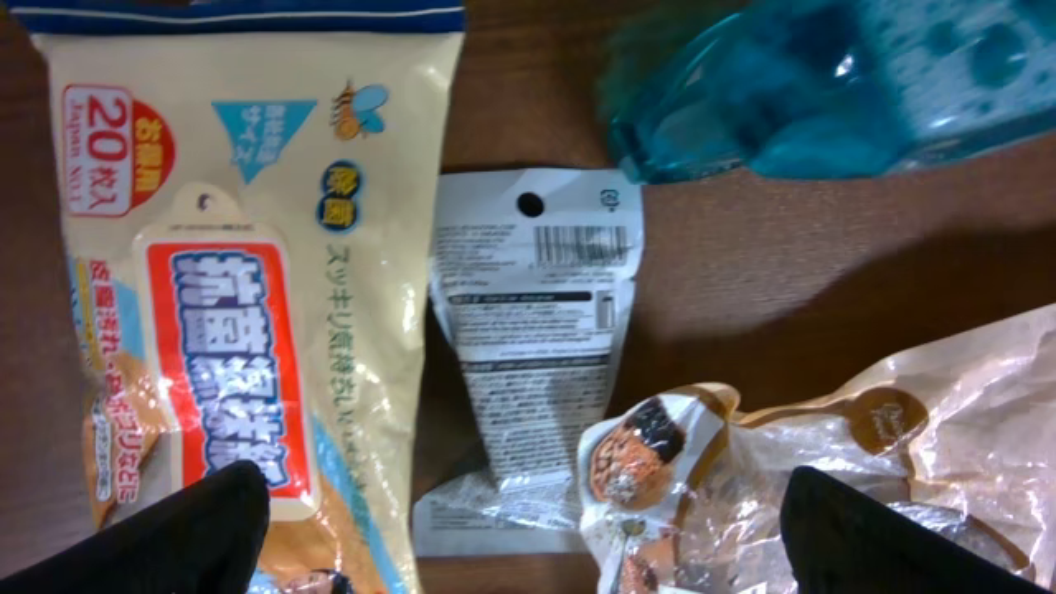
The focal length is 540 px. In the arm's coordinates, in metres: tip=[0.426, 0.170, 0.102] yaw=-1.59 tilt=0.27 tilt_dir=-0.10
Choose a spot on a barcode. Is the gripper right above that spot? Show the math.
Barcode: at (570, 246)
Going straight down, the gripper lands at: (518, 365)
Gap right in the image ≈ 0.017 m
Gap up in the image ≈ 0.037 m
Image right, in the arm's axes = (cos(yaw), sin(yaw)) = (cos(-1.59), sin(-1.59)) = (-0.019, -1.000)
Image up, in the arm's axes = (-sin(yaw), cos(yaw)) = (1.000, -0.019)
Move = gap right · image right + gap up · image up = 0.017 · (-0.019, -1.000) + 0.037 · (1.000, -0.019) = (0.037, -0.018) m
Target = tip + move = (0.426, 0.170) + (0.037, -0.018) = (0.463, 0.152) m
Distance to move = √(0.037² + (-0.018)²) = 0.041 m
Lined up (within 0.02 m)? 0.041 ≥ 0.02, so no
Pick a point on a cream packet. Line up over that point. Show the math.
Cream packet: at (248, 116)
Going straight down, the gripper lands at: (518, 365)
Gap right in the image ≈ -0.079 m
Gap up in the image ≈ 0.076 m
Image right, in the arm's axes = (cos(yaw), sin(yaw)) = (cos(-1.59), sin(-1.59)) = (-0.019, -1.000)
Image up, in the arm's axes = (-sin(yaw), cos(yaw)) = (1.000, -0.019)
Move = gap right · image right + gap up · image up = -0.079 · (-0.019, -1.000) + 0.076 · (1.000, -0.019) = (0.078, 0.078) m
Target = tip + move = (0.426, 0.170) + (0.078, 0.078) = (0.504, 0.248) m
Distance to move = √(0.078² + 0.078²) = 0.110 m
Already lined up (within 0.02 m)? 0.110 ≥ 0.02, so no
